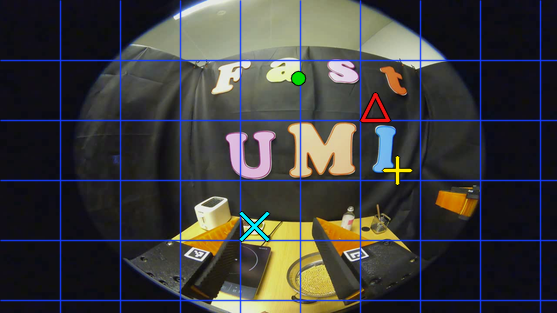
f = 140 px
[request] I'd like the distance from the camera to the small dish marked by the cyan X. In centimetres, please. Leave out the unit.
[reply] 69.2
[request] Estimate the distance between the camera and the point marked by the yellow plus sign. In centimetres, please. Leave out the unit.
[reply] 58.7
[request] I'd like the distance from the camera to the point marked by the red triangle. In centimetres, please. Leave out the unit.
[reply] 58.0
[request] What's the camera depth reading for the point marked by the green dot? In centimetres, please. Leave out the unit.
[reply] 66.1
